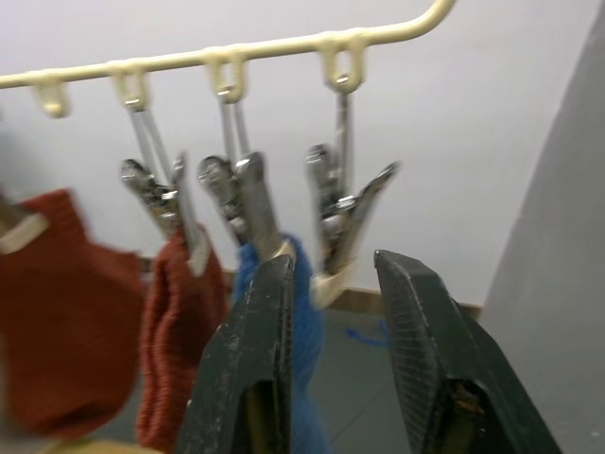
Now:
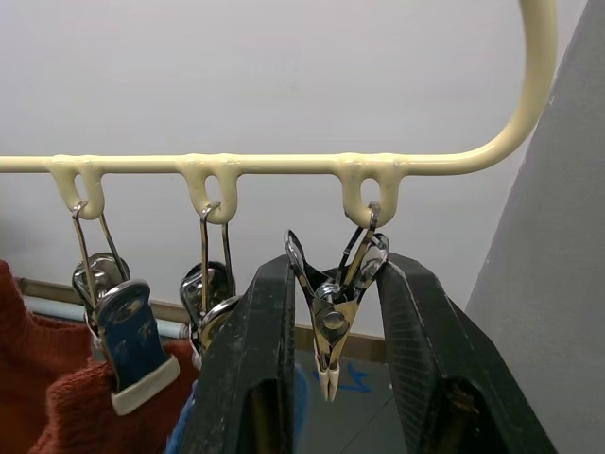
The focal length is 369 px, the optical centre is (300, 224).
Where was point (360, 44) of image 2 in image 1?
out of view
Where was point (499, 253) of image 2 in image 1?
[531, 208]
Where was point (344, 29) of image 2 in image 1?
out of view
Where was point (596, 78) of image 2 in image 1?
out of view
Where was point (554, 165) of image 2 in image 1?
[591, 111]
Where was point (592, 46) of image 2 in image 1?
out of view
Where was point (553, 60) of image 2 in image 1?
out of view
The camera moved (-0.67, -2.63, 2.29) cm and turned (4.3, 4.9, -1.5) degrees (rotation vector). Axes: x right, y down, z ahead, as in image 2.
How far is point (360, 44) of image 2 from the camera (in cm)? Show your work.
Match in image 1: out of view, so can't triangulate
Depth: about 68.2 cm
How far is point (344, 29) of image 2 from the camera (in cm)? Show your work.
Match in image 1: out of view, so can't triangulate
Depth: about 67.5 cm
